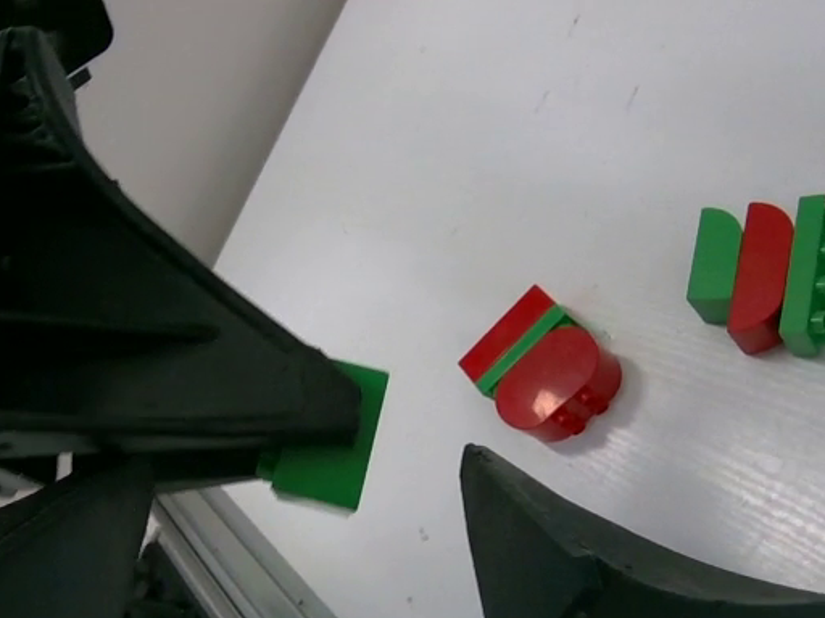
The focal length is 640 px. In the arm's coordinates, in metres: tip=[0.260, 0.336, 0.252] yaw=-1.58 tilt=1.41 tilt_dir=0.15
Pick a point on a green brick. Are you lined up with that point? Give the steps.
Green brick: pixel (717, 247)
Where the gripper would land, going straight down: (303, 461)
Offset right in the picture ≈ 0.070 m
Offset up in the picture ≈ 0.140 m
Picture right, in the arm's axes = (cos(yaw), sin(yaw)) = (cos(-1.58), sin(-1.58)) = (-0.009, -1.000)
Picture up, in the arm's axes = (-sin(yaw), cos(yaw)) = (1.000, -0.009)
Move = offset right × picture right + offset up × picture up = 0.070 × (-0.009, -1.000) + 0.140 × (1.000, -0.009) = (0.139, -0.071) m
Target = tip + move = (0.260, 0.336) + (0.139, -0.071) = (0.399, 0.265) m
Length of the move = √(0.139² + (-0.071)²) = 0.156 m
Lined up (within 0.02 m)? 0.156 ≥ 0.02, so no
